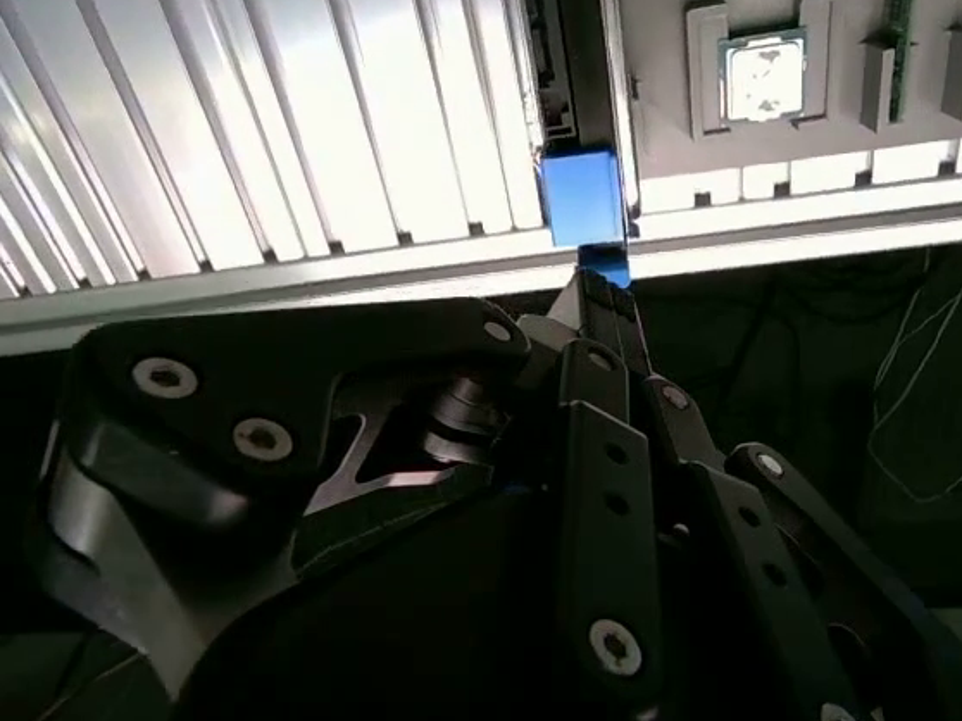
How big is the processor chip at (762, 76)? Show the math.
True size ~ 3.5 cm
Endpoints: (762, 37), (762, 121)
Size in pixels = 121 - 37 = 84 px
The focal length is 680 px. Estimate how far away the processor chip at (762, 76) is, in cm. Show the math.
Depth = focal length * true size / size in pixels = 680 * 3.5 / 84 = 28.3 cm
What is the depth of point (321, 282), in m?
0.39
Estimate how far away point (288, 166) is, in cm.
35.1
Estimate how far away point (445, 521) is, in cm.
8.0
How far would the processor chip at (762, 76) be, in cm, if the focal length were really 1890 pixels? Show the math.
Depth = focal length * true size / size in pixels = 1890 * 3.5 / 84 = 78.8 cm
